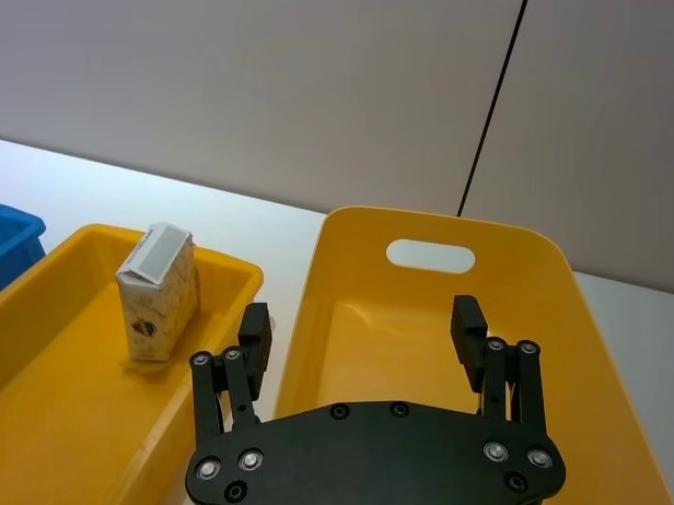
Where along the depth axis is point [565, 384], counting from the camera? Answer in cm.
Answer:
31.6cm
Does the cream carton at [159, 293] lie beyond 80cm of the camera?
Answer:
No
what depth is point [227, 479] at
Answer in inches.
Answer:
4.0in
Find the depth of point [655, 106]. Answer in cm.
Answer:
36.2cm
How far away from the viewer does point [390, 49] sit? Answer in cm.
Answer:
40.5cm
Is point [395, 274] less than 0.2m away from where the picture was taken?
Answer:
No
